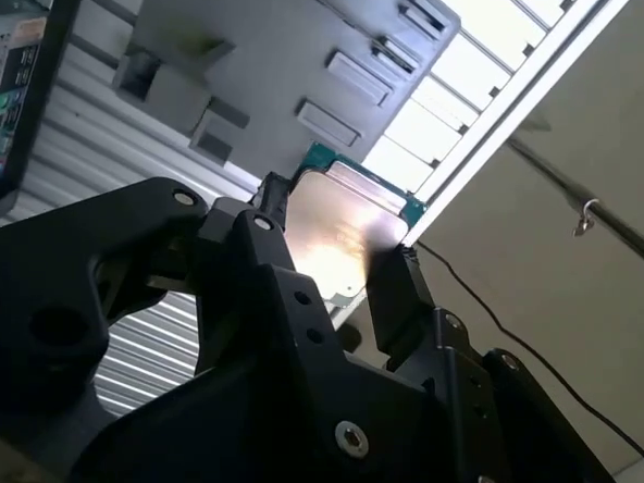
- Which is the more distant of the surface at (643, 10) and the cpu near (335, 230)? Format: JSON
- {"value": "surface at (643, 10)"}
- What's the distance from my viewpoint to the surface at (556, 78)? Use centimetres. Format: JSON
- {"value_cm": 37}
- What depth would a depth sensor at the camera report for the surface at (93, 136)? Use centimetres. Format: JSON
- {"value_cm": 39}
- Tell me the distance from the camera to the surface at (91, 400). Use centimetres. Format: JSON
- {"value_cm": 6}
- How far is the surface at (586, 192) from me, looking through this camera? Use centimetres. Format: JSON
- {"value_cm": 55}
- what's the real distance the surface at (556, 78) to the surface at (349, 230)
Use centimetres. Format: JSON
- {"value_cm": 33}
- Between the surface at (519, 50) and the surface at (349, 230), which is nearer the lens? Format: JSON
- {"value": "surface at (349, 230)"}
